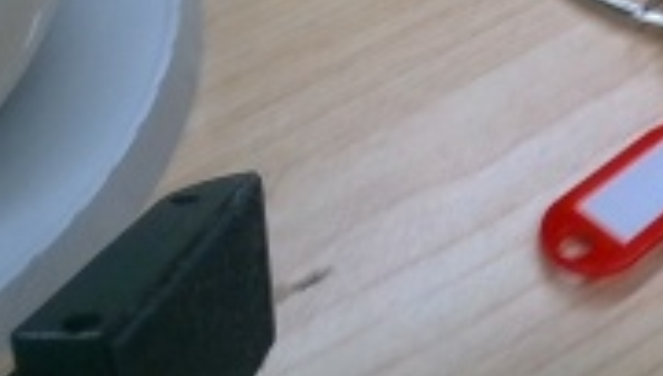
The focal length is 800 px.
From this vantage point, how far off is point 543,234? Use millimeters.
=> 153 millimeters
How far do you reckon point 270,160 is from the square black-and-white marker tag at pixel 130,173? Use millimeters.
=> Can't see any square black-and-white marker tag
